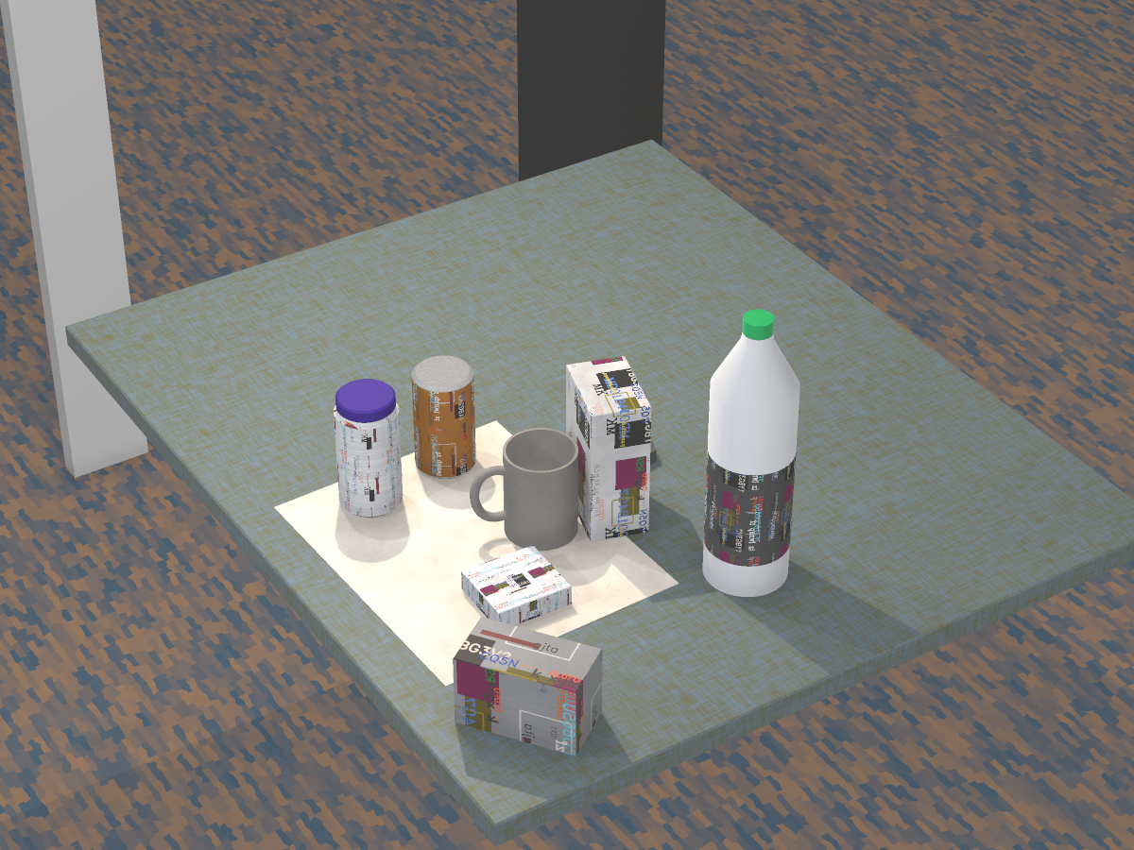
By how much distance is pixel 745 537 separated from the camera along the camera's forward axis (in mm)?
2563

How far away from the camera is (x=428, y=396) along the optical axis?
270.2 cm

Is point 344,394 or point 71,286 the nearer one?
point 344,394

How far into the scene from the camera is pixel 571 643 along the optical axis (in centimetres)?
242.4

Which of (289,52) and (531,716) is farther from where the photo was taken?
(289,52)

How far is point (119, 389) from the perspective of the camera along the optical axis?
9.539ft

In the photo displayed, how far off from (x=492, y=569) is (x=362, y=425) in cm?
20.2

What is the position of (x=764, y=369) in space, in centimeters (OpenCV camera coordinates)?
(18.9, -5.3, 246.6)

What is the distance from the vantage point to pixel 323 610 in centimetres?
259.0

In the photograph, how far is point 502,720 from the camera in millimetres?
2427

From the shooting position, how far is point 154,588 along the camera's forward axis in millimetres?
4049

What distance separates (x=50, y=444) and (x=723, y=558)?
205.6 cm

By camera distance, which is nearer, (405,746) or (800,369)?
(800,369)

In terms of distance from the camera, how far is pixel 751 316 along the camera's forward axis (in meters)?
2.462

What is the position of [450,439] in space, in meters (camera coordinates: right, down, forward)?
(-0.124, 0.016, 2.733)

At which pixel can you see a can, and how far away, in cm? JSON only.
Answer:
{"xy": [443, 416], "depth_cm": 271.4}

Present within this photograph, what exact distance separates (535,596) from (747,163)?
105.76 inches

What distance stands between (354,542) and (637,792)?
1.126m
